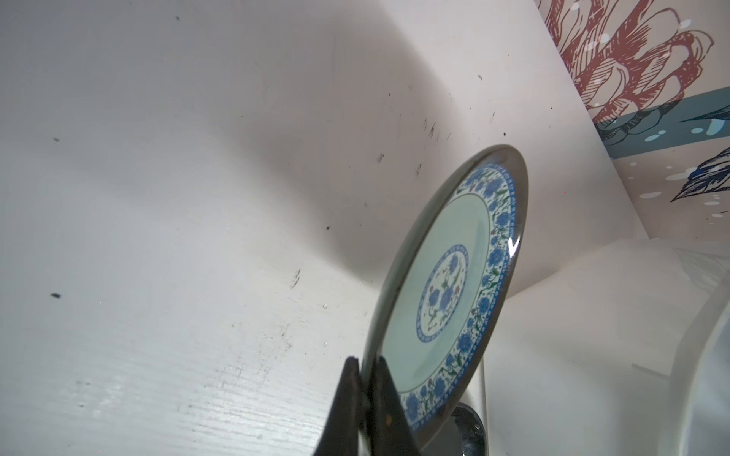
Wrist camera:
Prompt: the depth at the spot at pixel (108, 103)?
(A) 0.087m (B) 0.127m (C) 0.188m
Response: B

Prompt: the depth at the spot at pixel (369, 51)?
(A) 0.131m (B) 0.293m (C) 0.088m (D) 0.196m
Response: D

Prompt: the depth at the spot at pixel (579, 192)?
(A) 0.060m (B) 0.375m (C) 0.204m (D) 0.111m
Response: B

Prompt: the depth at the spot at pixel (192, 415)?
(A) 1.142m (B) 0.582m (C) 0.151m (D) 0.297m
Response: C

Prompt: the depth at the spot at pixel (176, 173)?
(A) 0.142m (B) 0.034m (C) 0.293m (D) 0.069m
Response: A

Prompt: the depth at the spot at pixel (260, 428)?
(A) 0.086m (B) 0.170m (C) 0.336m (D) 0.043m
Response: B

